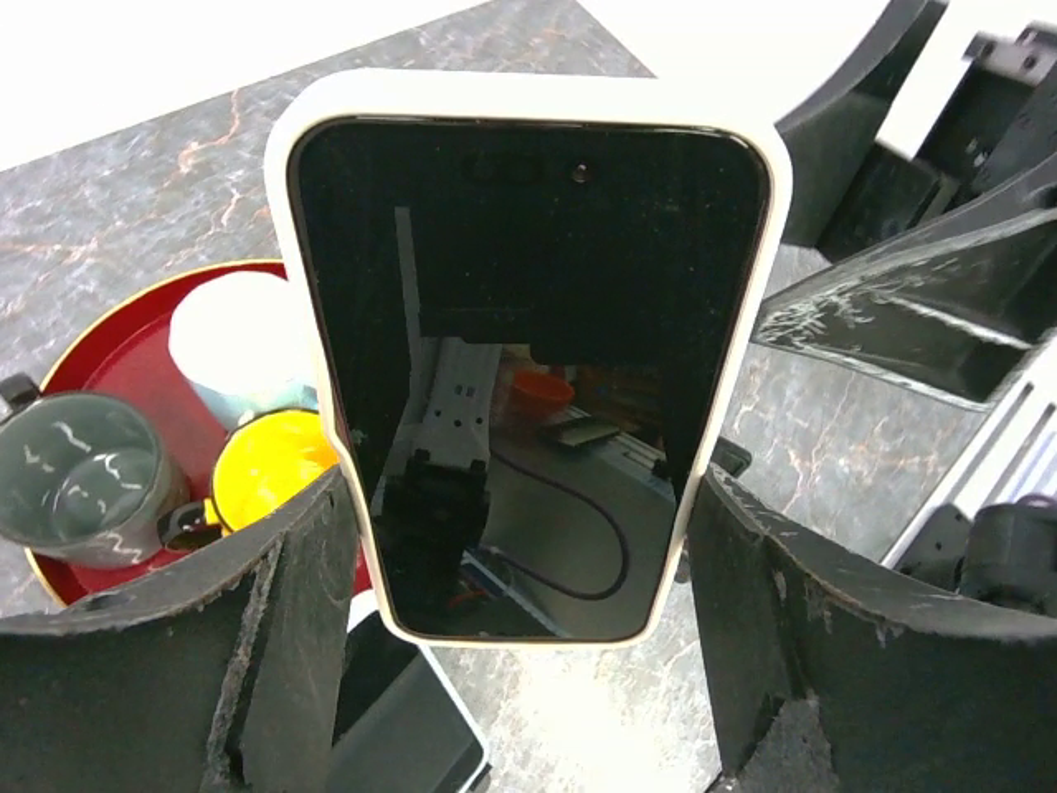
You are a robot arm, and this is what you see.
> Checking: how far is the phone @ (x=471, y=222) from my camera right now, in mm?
The phone @ (x=471, y=222) has a depth from the camera of 97 mm.
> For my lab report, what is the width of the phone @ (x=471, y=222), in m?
For the phone @ (x=471, y=222), the width is 0.073 m.
